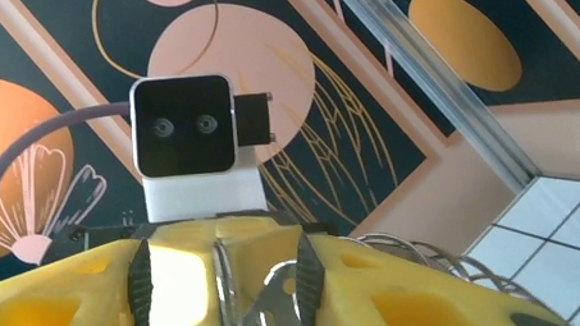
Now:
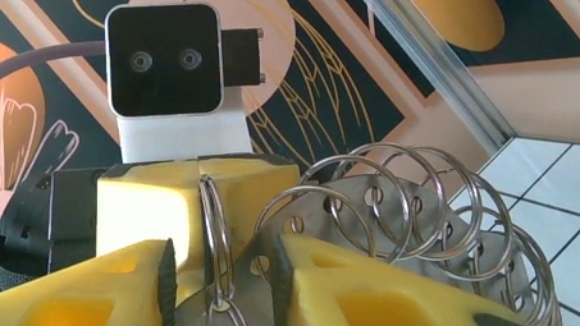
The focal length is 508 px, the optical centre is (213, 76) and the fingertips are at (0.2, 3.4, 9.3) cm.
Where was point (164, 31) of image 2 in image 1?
[183, 100]
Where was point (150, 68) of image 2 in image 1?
[171, 133]
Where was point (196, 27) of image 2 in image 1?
[211, 96]
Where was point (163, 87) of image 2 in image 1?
[183, 150]
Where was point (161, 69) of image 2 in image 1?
[182, 134]
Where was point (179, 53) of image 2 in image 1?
[197, 118]
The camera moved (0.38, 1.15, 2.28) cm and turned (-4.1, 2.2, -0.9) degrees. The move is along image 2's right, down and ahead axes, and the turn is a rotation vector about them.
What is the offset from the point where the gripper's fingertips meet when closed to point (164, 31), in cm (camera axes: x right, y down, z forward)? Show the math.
In image 1: (183, 100)
Lens distortion: small
With the camera's turn undone = (183, 100) rotated by (4.1, -2.2, 0.9) degrees = (163, 63)
Disparity in y = 63 − 31 = 32 px
Pixels from centre = 63 − 76 = -13 px
Depth = (focal length × move down − pixels from centre × move ahead) / disparity = (508 × 1.15 − (-13) × 2.28) / 32 = (584.2 − (-29.64)) / 32 = 613.84 / 32 = 19.2 cm
Right of the camera = (x − centre x) × depth / focal length = (164 − 213) × 19.2 / 508 = -1.9 cm
Down from the camera = (y − centre y) × depth / focal length = (31 − 76) × 19.2 / 508 = -1.7 cm
Offset = (right, down, depth) − fingertips = (-1.9, -1.7, 19.2) − (0.2, 3.4, 9.3) = (-2.1, -5.1, 9.9) cm
Between the fingers? no
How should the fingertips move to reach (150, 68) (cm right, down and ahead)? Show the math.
In image 1: (171, 133)
Lens distortion: small
With the camera's turn undone = (171, 133) rotated by (4.1, -2.2, 0.9) degrees = (151, 96)
Disparity in y = 96 − 68 = 28 px
Pixels from centre = 96 − 76 = 20 px
Depth = (focal length × move down − pixels from centre × move ahead) / disparity = (508 × 1.15 − 20 × 2.28) / 28 = (584.2 − 45.6) / 28 = 538.6 / 28 = 19.2 cm
Right of the camera = (x − centre x) × depth / focal length = (150 − 213) × 19.2 / 508 = -2.4 cm
Down from the camera = (y − centre y) × depth / focal length = (68 − 76) × 19.2 / 508 = -0.3 cm
Offset = (right, down, depth) − fingertips = (-2.4, -0.3, 19.2) − (0.2, 3.4, 9.3) = (-2.6, -3.7, 9.9) cm
Between the fingers? no
